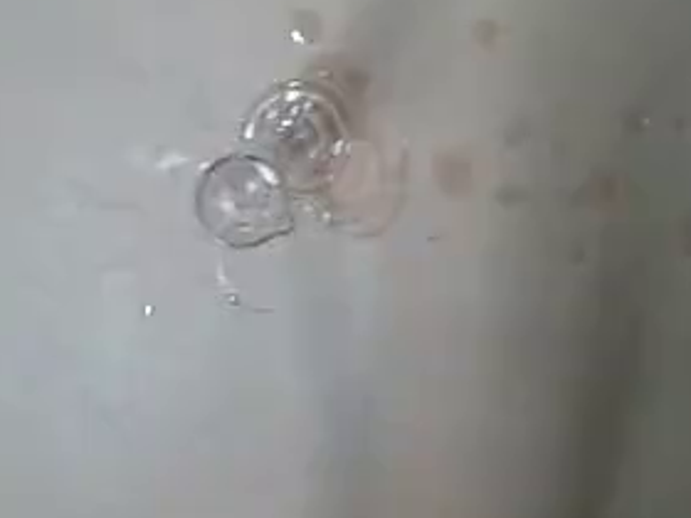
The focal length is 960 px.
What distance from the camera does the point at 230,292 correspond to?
1.833ft

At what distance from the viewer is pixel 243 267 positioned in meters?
0.555

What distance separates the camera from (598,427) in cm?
57.3

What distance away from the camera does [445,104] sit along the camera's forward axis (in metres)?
0.536

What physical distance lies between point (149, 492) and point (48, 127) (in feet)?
0.755

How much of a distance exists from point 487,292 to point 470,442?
0.306ft

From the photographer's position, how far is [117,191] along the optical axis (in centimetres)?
54.7

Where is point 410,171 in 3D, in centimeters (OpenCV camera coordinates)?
(3.5, -4.7, 54.3)

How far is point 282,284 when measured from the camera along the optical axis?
55.7 cm

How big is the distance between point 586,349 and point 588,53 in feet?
0.541

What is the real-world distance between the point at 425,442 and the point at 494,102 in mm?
202

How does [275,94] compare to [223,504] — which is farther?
[223,504]

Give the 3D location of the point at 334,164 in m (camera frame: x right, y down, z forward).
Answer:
(-0.007, -0.052, 0.543)

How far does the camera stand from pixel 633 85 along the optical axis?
533 millimetres

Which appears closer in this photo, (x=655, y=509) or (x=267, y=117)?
(x=267, y=117)

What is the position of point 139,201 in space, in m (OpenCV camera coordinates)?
(-0.119, -0.033, 0.548)

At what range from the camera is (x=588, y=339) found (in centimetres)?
56.2

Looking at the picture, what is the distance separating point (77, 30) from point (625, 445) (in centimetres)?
39.5

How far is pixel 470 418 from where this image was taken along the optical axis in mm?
573

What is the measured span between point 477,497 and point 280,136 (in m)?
0.247
